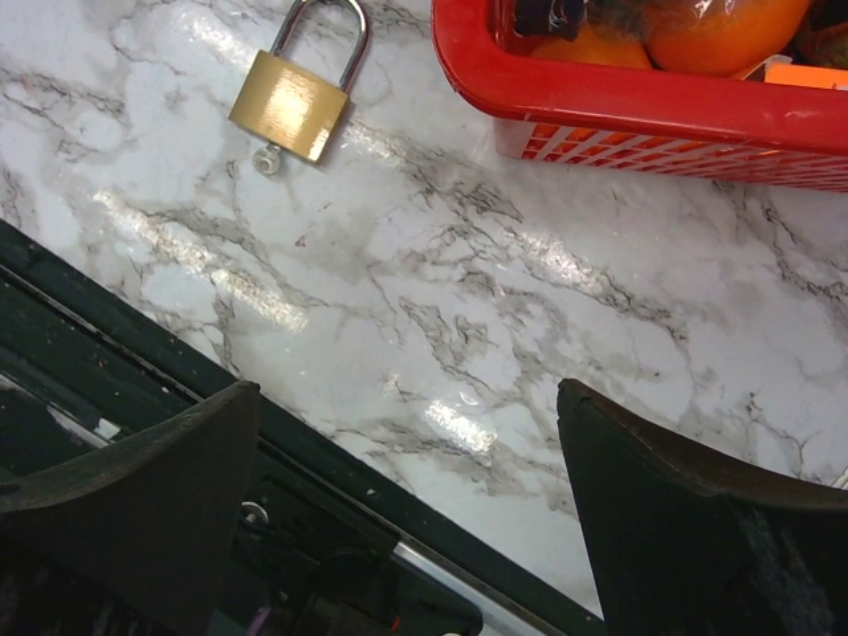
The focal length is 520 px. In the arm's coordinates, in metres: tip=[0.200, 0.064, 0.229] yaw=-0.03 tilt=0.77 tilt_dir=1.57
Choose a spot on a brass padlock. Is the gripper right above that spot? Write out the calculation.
Brass padlock: pixel (284, 105)
Where the gripper would land: (430, 317)
Gap right in the image ≈ -0.093 m
Gap up in the image ≈ 0.142 m
Image right, in the arm's axes = (cos(yaw), sin(yaw)) = (cos(-0.03), sin(-0.03)) = (1.000, -0.030)
Image up, in the arm's axes = (-sin(yaw), cos(yaw)) = (0.030, 1.000)
Move = gap right * image right + gap up * image up = -0.093 * (1.000, -0.030) + 0.142 * (0.030, 1.000) = (-0.089, 0.145) m
Goal = tip + move = (0.200, 0.064) + (-0.089, 0.145) = (0.111, 0.209) m
Length of the move = sqrt((-0.089)^2 + 0.145^2) = 0.170 m
Lined up (within 0.02 m)? 0.170 >= 0.02, so no
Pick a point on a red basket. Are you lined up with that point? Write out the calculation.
Red basket: pixel (660, 122)
Where the gripper would land: (430, 317)
Gap right in the image ≈ 0.064 m
Gap up in the image ≈ 0.068 m
Image right, in the arm's axes = (cos(yaw), sin(yaw)) = (cos(-0.03), sin(-0.03)) = (1.000, -0.030)
Image up, in the arm's axes = (-sin(yaw), cos(yaw)) = (0.030, 1.000)
Move = gap right * image right + gap up * image up = 0.064 * (1.000, -0.030) + 0.068 * (0.030, 1.000) = (0.066, 0.066) m
Goal = tip + move = (0.200, 0.064) + (0.066, 0.066) = (0.266, 0.130) m
Length of the move = sqrt(0.066^2 + 0.066^2) = 0.093 m
Lined up (within 0.02 m)? 0.093 >= 0.02, so no
